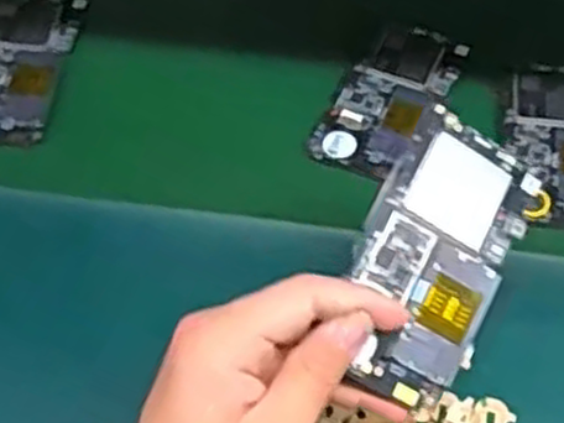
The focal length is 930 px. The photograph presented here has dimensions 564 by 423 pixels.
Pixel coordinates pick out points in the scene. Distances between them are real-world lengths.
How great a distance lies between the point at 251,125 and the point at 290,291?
32.1 cm

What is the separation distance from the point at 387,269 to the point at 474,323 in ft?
0.154

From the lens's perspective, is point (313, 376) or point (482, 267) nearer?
point (313, 376)

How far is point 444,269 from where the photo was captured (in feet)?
1.328

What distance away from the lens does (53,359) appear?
1.616 feet

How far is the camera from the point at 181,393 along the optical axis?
0.358 meters

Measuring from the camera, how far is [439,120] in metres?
0.414

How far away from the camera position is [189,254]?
0.510 metres

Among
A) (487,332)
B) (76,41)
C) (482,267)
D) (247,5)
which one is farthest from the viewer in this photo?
(247,5)

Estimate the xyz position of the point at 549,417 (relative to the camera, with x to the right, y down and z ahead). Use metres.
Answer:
(0.135, 0.105, 0.455)

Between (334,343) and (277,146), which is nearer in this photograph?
(334,343)

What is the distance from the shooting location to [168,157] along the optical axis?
643mm

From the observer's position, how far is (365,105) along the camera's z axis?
578 millimetres

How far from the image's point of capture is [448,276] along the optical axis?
404 mm

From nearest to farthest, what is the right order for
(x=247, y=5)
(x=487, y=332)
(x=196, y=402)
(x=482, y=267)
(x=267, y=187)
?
(x=196, y=402) → (x=482, y=267) → (x=487, y=332) → (x=267, y=187) → (x=247, y=5)

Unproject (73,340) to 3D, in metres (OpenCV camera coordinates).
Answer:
(-0.108, 0.068, 0.497)

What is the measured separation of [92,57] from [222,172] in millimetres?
121

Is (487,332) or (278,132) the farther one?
(278,132)

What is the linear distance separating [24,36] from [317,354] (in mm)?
334

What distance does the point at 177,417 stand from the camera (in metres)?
0.356

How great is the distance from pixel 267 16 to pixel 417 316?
1.548 ft

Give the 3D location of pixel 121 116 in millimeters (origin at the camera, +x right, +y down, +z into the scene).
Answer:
(-101, -60, 613)

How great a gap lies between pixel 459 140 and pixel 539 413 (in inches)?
5.92
